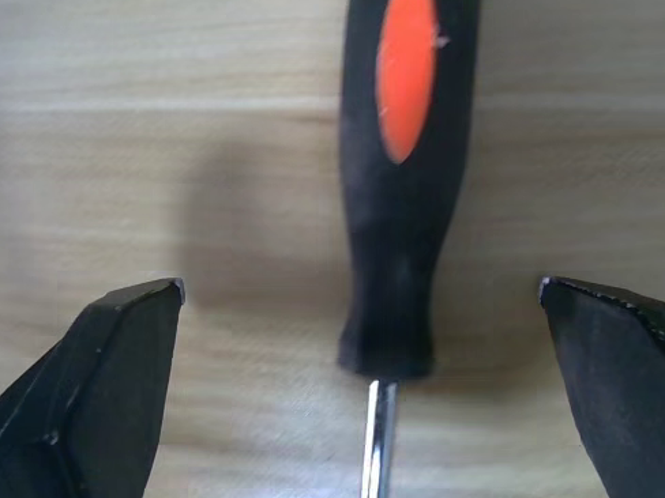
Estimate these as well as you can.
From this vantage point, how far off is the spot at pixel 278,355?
11.5 centimeters
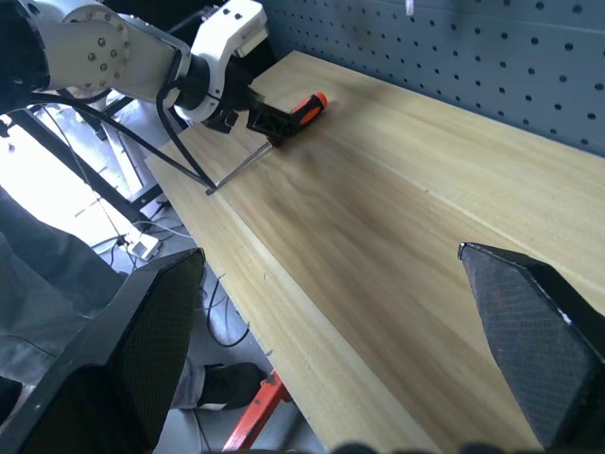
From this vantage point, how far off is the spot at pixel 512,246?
26.6 centimeters
